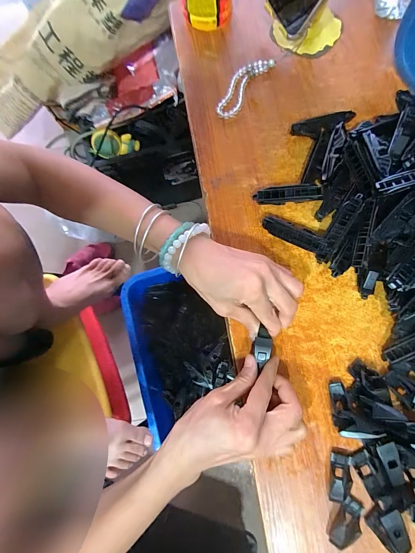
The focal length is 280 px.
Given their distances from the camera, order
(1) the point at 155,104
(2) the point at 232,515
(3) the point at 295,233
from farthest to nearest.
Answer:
(2) the point at 232,515 > (1) the point at 155,104 > (3) the point at 295,233

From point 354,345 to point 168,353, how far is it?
453 mm

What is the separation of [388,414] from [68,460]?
43.5 cm

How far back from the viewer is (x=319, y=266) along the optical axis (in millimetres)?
305

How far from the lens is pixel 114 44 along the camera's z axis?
61.8cm

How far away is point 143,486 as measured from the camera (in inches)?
10.09

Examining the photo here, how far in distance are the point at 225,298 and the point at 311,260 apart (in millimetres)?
124

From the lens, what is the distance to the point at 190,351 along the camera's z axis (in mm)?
651

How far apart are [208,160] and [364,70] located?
25.3cm

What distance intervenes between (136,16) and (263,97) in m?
0.43

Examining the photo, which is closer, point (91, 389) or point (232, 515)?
point (91, 389)

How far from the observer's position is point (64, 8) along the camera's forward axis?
2.003 ft

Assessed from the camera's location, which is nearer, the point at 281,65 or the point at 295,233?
the point at 295,233

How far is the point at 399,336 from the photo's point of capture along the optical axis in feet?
0.87

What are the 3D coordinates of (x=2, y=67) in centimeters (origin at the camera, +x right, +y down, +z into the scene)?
(-56.8, -59.5, 84.7)

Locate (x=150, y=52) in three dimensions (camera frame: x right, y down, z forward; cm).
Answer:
(-14.7, -61.2, 76.6)

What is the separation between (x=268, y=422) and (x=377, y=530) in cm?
15.0

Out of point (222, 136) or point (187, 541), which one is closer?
point (222, 136)

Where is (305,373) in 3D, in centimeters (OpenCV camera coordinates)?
(10.7, 10.2, 28.5)

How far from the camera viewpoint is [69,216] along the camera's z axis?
12.88 inches

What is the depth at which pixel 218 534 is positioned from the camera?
2.406 ft

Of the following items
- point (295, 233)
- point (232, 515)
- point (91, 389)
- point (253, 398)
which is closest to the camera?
point (253, 398)

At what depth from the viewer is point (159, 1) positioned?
21.47 inches
